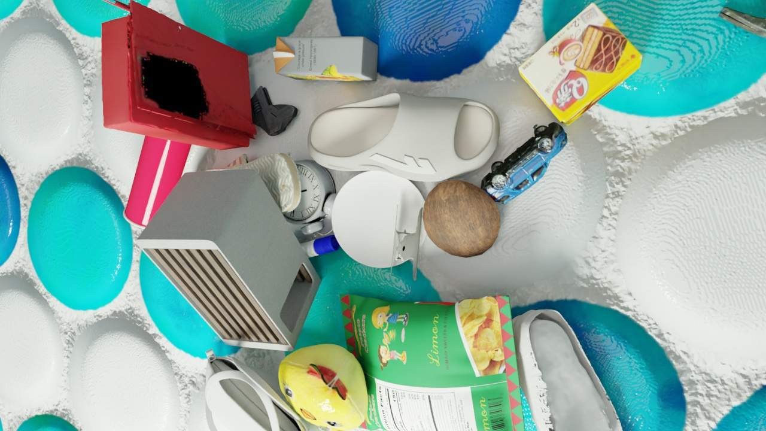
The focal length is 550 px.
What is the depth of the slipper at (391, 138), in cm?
69.8
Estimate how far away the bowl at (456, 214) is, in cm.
69.0
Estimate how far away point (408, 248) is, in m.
0.699
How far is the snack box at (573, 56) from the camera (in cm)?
62.4
